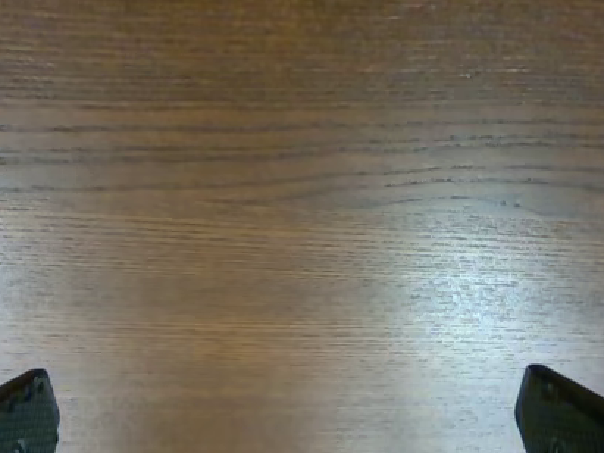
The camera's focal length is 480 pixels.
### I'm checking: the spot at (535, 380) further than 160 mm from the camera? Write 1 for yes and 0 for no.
0

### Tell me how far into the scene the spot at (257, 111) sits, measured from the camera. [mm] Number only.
150

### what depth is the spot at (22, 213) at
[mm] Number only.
161

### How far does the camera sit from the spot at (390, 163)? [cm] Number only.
16.4

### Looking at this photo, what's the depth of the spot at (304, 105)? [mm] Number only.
151

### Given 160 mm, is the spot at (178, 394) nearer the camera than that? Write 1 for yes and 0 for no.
0

